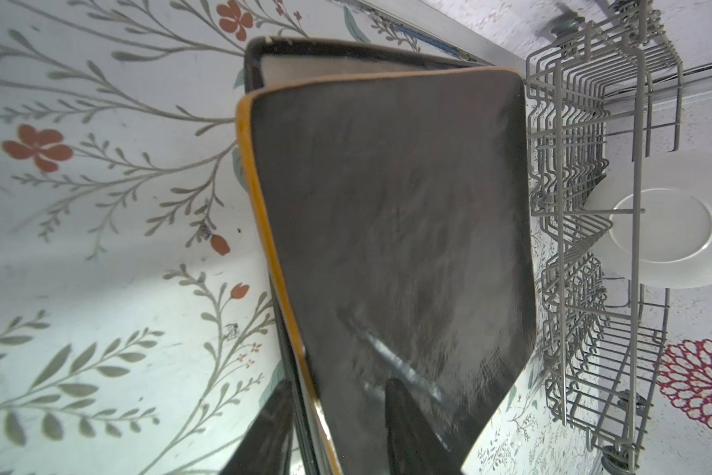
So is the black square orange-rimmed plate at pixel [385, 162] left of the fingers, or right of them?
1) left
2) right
2) right
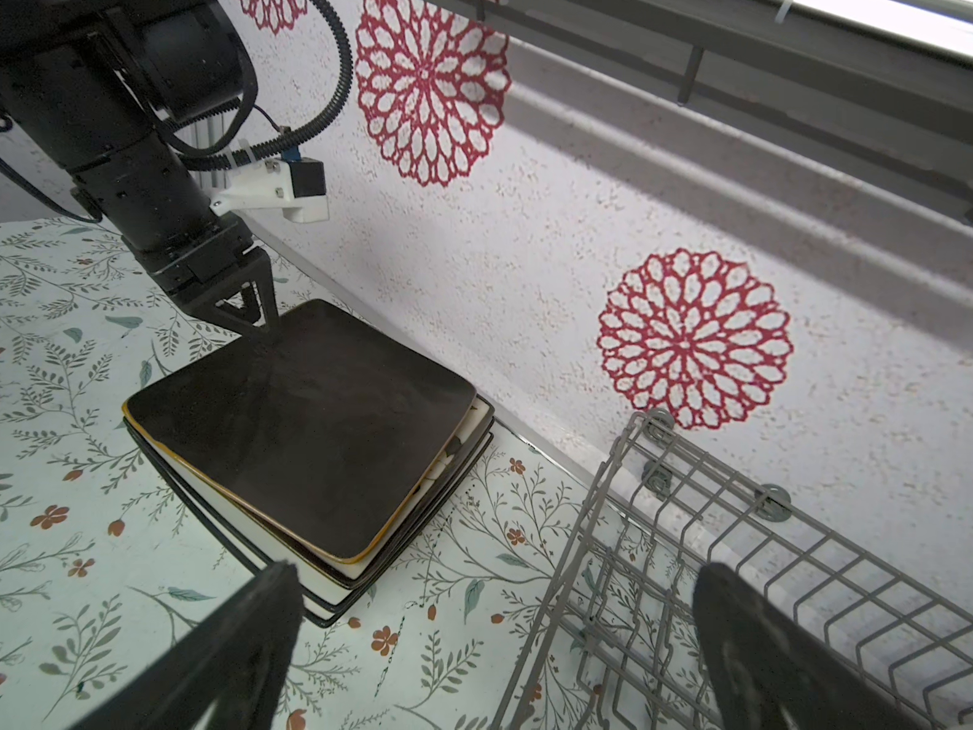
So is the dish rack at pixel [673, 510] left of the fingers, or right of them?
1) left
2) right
2) right
